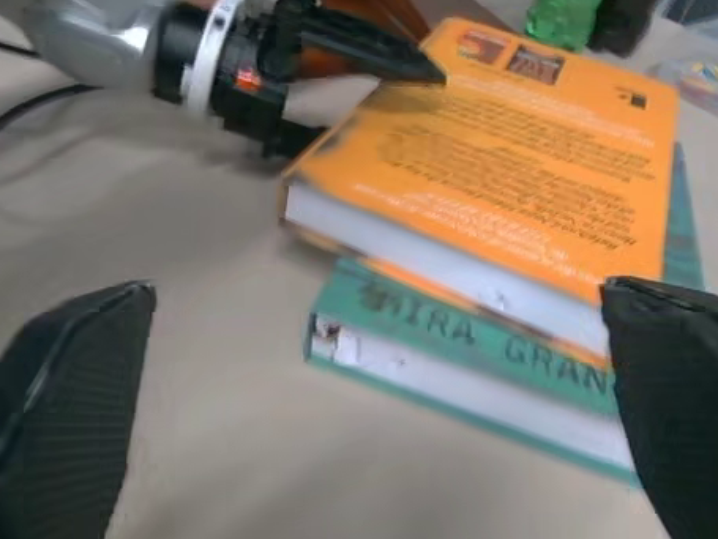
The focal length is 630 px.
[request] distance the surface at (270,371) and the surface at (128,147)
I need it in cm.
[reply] My estimate is 17.5 cm.
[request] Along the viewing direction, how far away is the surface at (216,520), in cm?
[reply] Approximately 21.8 cm.
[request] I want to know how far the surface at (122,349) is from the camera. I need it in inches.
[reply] Looks like 3.4 in.
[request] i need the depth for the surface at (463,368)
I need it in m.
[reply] That's 0.253 m.
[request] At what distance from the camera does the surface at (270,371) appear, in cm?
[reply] That's 26.7 cm.
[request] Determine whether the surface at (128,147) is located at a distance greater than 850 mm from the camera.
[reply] No.
